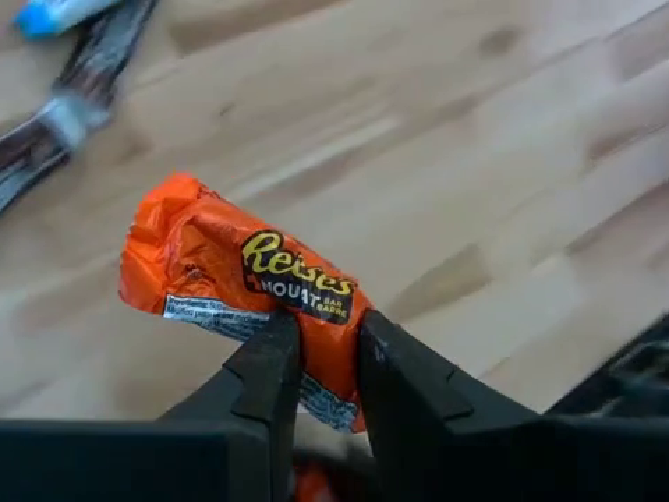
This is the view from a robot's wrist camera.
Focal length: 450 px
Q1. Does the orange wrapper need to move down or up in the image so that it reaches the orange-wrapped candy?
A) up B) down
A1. A)

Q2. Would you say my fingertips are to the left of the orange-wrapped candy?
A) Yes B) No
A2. B)

